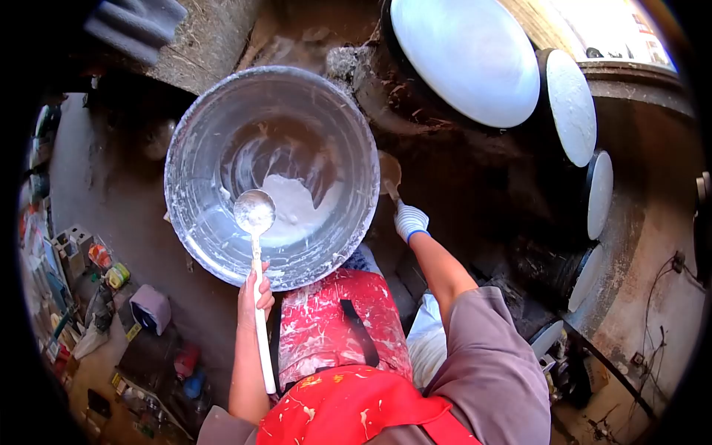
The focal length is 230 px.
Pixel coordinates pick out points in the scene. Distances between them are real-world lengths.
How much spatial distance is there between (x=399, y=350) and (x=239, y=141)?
69.7 cm

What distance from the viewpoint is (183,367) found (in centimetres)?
95.6

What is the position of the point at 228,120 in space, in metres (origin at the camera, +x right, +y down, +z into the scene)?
(-0.369, -0.295, 0.479)

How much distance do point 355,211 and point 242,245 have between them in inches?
13.58

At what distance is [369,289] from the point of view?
2.205 feet

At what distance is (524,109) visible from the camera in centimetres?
34.7

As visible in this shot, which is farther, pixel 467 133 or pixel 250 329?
pixel 467 133

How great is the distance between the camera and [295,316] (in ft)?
1.742

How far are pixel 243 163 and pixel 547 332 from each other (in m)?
1.350

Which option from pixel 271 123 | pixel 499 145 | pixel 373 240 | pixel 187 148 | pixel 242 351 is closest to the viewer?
pixel 242 351

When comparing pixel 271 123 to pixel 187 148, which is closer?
pixel 187 148

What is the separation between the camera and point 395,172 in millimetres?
737

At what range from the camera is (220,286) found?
3.891 feet

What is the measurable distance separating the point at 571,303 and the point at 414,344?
30.18 inches

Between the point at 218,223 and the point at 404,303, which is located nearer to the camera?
the point at 218,223

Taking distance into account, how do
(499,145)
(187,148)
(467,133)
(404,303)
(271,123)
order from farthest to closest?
(404,303), (467,133), (499,145), (271,123), (187,148)

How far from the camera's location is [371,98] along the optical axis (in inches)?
22.28

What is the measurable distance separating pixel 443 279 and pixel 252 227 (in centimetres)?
40.1

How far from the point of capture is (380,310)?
0.576 metres

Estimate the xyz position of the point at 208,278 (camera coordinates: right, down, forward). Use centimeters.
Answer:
(-102.7, 31.8, 120.7)

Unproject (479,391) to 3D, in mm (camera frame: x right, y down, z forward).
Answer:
(112, 159, 160)

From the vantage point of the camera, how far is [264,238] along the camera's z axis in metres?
0.628

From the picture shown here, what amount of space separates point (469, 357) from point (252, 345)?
36.6cm
